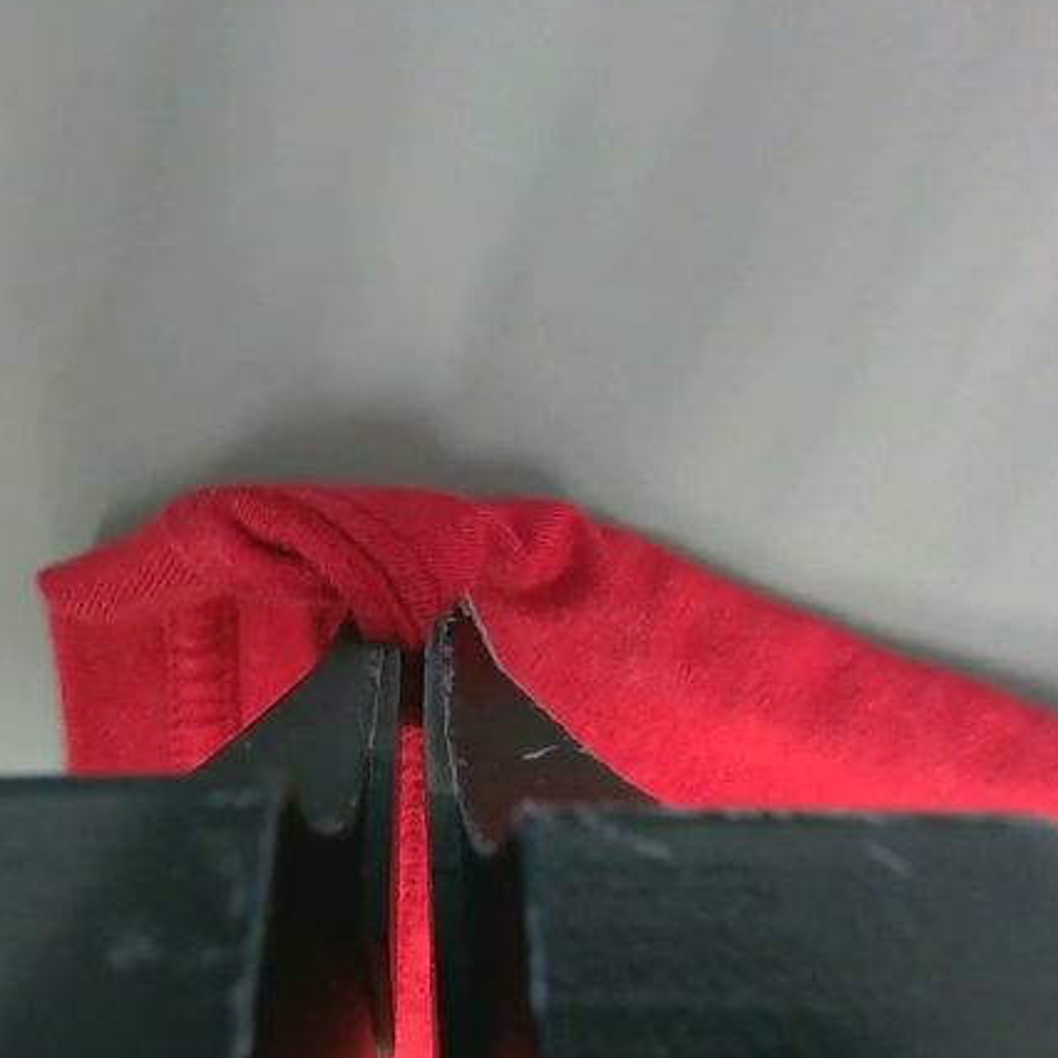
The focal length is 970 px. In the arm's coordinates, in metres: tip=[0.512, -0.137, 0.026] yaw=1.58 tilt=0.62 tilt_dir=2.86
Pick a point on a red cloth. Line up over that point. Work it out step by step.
Red cloth: pixel (723, 696)
Where the gripper would land: (412, 607)
Offset right in the image: about 0.049 m
Offset up in the image: about -0.015 m
Image right, in the arm's axes = (cos(yaw), sin(yaw)) = (cos(1.58), sin(1.58)) = (-0.009, 1.000)
Image up, in the arm's axes = (-sin(yaw), cos(yaw)) = (-1.000, -0.009)
Move = offset right * image right + offset up * image up = 0.049 * (-0.009, 1.000) + (-0.015) * (-1.000, -0.009) = (0.015, 0.049) m
New position = tip + move = (0.512, -0.137) + (0.015, 0.049) = (0.527, -0.088) m
Distance to move = sqrt(0.015^2 + 0.049^2) = 0.051 m
Lined up to begin with (within 0.02 m)? 0.051 >= 0.02, so no
